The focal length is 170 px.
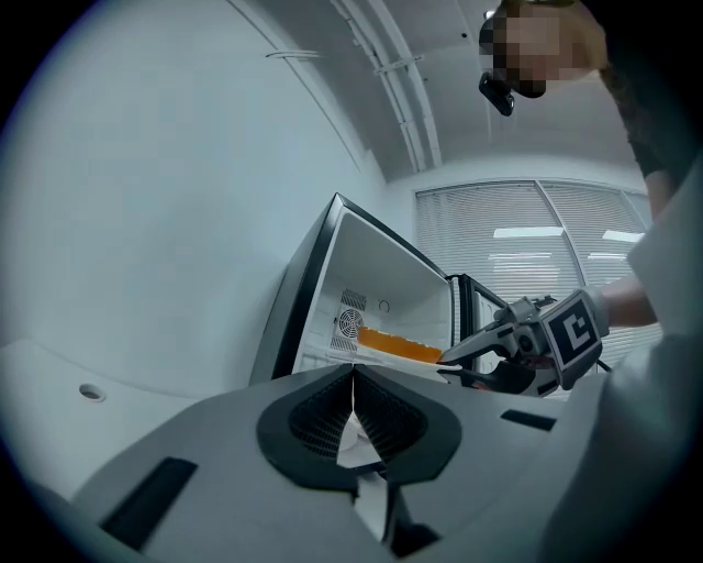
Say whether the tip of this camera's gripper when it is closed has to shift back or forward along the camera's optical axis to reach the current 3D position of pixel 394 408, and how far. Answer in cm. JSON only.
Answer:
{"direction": "back", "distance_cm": 4.4}

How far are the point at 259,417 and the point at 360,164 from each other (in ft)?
4.676

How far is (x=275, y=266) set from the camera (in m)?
0.510

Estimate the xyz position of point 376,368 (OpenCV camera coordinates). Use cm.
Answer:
(1.6, 5.6, 9.9)

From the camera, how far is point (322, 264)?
0.771ft

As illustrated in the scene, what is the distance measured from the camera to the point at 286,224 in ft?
1.815

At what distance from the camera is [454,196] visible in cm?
116.6

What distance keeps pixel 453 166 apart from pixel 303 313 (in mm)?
1866

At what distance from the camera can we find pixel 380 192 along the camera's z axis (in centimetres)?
136.4

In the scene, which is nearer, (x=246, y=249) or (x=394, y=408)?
(x=394, y=408)

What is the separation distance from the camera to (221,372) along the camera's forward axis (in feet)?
1.111

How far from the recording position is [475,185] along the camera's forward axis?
108.3 cm

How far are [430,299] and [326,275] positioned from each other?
12.54 inches

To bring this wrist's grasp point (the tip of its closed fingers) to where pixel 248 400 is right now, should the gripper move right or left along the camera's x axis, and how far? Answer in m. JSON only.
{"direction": "left", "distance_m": 0.053}

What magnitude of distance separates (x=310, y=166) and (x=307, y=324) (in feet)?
2.491

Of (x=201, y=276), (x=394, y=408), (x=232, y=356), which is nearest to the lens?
(x=394, y=408)

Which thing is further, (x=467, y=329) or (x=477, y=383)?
(x=467, y=329)

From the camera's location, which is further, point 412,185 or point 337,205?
point 412,185

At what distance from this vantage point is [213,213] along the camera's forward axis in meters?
0.350

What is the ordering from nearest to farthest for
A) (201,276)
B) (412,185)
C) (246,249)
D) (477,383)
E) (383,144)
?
(477,383) < (201,276) < (246,249) < (412,185) < (383,144)

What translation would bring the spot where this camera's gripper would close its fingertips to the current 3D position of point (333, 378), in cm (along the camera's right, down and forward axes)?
(-1.8, 0.2, -2.3)

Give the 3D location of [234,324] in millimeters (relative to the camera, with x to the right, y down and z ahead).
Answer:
(-317, 115, 389)

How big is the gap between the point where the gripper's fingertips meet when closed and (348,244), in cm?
28.8

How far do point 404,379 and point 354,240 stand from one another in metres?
0.303

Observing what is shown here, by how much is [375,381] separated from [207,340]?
1.489 ft

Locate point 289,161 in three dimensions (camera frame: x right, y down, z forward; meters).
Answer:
(-0.252, -0.495, 0.564)

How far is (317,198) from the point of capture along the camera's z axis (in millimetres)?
696
